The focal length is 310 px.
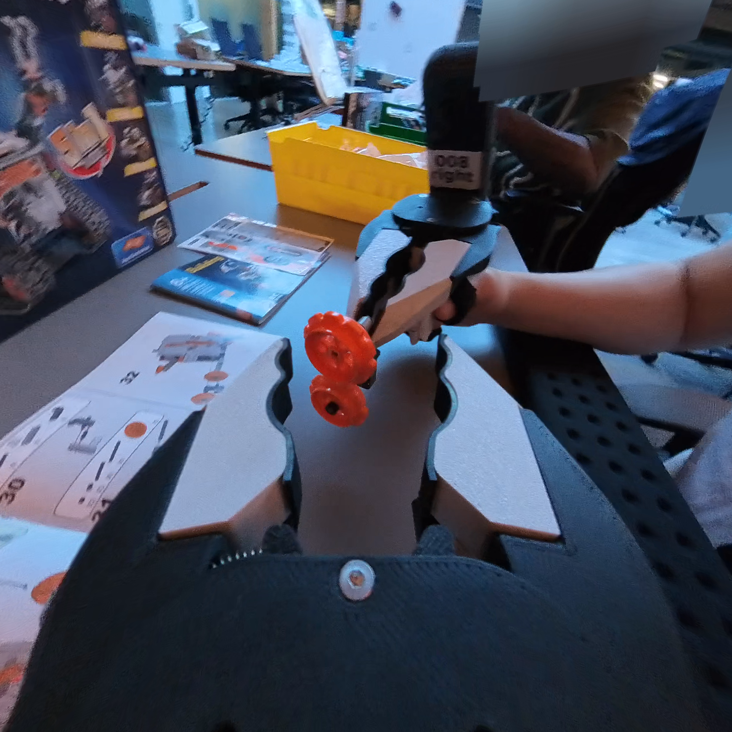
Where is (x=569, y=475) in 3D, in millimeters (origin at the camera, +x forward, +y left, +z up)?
(71, -47, -25)

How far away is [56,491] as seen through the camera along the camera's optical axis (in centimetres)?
16.6

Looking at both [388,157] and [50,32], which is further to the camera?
[388,157]

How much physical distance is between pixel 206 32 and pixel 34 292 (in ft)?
10.681

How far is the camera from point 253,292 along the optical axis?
1.083ft

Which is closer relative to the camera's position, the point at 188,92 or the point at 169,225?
the point at 169,225

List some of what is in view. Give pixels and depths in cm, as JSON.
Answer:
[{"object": "big kit box", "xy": [71, 158], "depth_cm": 24.9}, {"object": "table", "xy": [356, 455], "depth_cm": 21.6}, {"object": "blue booklet", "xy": [237, 285], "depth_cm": 33.6}, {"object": "black perforated mat", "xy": [614, 435], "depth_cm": 23.8}, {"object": "yellow bin", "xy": [341, 174], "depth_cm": 48.2}]

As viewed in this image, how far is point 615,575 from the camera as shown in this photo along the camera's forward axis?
0.177 feet

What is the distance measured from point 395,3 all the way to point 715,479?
4029mm

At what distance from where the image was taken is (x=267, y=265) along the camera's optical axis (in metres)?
0.378

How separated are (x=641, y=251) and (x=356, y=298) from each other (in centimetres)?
402.1

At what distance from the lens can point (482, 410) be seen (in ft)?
0.294

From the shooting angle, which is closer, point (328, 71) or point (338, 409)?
point (338, 409)

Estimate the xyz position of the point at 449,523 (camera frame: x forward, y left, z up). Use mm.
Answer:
(70, -19, -36)

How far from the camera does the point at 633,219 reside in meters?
1.028

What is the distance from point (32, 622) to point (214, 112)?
18.992ft

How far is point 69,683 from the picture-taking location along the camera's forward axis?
43mm

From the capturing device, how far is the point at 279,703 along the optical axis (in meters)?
0.039
